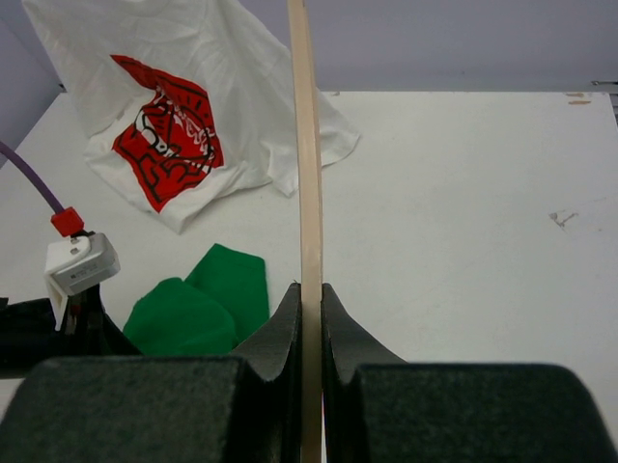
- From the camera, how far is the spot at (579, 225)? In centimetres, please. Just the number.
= 49.5
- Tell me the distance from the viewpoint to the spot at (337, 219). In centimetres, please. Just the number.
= 56.2
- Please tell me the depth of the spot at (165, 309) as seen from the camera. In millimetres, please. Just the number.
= 479
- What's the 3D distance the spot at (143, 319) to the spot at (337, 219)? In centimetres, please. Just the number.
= 29.3
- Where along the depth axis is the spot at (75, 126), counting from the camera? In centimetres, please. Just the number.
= 78.8
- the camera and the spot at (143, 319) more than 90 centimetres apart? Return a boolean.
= False
